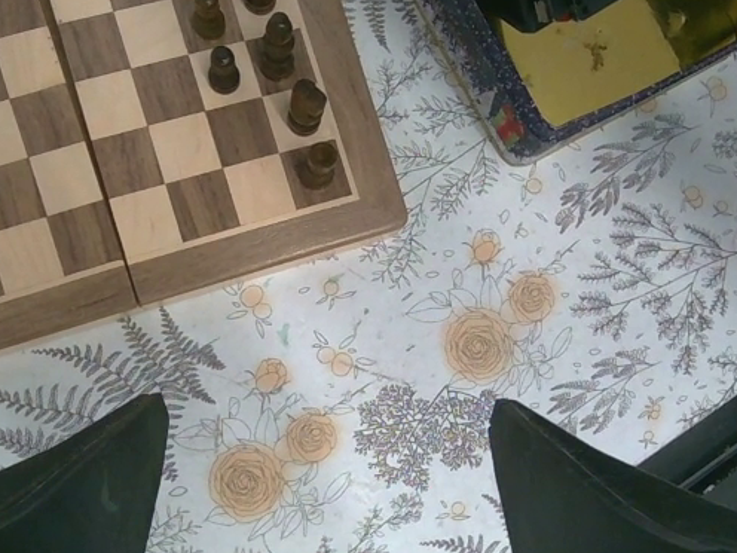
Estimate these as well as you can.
| Euclidean distance to the dark pawn at <225, 76> from fingertips | 0.220 meters |
| end effector lateral offset to the board at <121, 173> | 0.107 meters left |
| the board at <121, 173> distance from viewpoint | 0.316 meters |
